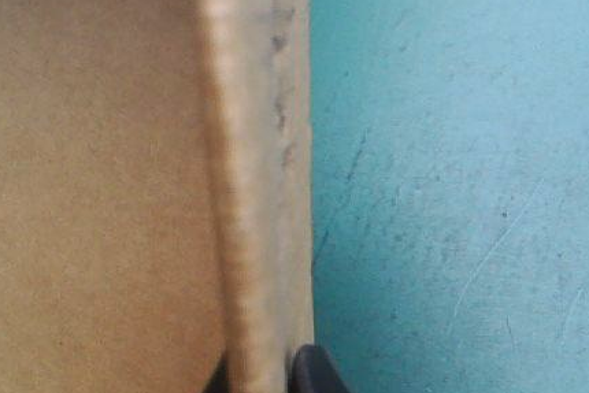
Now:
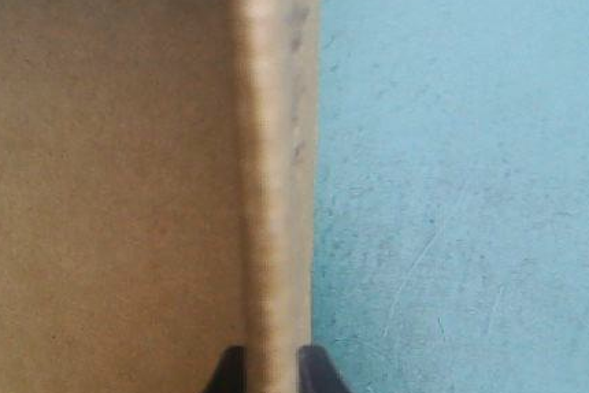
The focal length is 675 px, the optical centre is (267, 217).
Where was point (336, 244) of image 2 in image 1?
[398, 236]
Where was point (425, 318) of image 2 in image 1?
[491, 319]
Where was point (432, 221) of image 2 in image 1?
[503, 214]
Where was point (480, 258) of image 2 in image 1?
[556, 256]
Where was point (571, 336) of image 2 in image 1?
out of view
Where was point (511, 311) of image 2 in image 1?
out of view
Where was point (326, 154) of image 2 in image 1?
[390, 141]
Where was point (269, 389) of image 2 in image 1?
moved
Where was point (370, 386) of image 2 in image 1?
[428, 389]
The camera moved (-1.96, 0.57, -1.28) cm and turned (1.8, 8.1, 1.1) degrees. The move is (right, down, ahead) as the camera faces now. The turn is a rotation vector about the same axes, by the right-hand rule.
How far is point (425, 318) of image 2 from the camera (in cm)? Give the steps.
Match in image 1: (491, 319)
Lens distortion: small
Corrected for the turn = (491, 319) rotated by (-1.8, -8.1, -1.1) degrees = (392, 333)
Shift in x = 392 - 425 = -33 px
Pixels from centre = 392 - 267 = 125 px
Depth = (focal length · move right - pixels from centre · move ahead) / shift = (675 · (-1.96) - 125 · (-1.28)) / (-33) = (-1323 - (-160)) / (-33) = -1163 / (-33) = 35.2 cm
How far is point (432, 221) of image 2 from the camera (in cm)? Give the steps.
Match in image 1: (503, 214)
Lens distortion: small
Corrected for the turn = (503, 214) rotated by (-1.8, -8.1, -1.1) degrees = (400, 231)
Shift in x = 400 - 432 = -32 px
Pixels from centre = 400 - 267 = 133 px
Depth = (focal length · move right - pixels from centre · move ahead) / shift = (675 · (-1.96) - 133 · (-1.28)) / (-32) = (-1323 - (-170.24)) / (-32) = -1152.76 / (-32) = 36.0 cm
